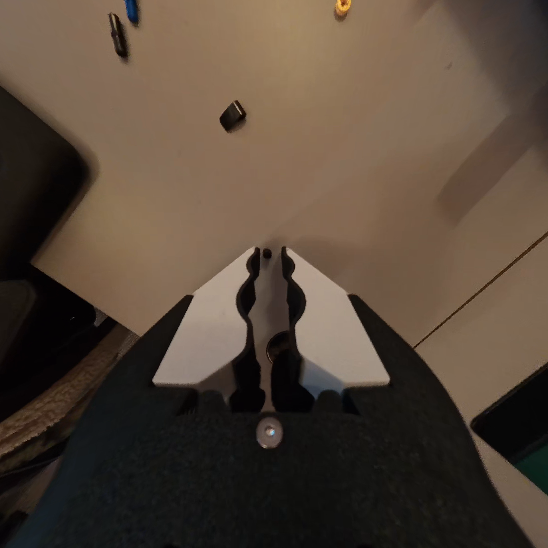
Give me the range from the camera to the spot at pixel (400, 143). I need it in centimetres. Format: JSON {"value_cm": 14.6}
Find the difference in distance from the camera, the spot at pixel (452, 315) versus the spot at pixel (86, 286). I need it in centimetres. Format: JSON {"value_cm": 2.6}
camera to the spot at pixel (367, 243) distance pls
I need it in centimetres. Format: JSON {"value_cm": 16.3}
how far away is the spot at pixel (452, 315) from the spot at pixel (60, 80)
I need it in centimetres. Format: JSON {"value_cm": 30.1}
camera to the spot at pixel (410, 46) distance pls
I need it in centimetres. Format: JSON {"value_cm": 13.2}
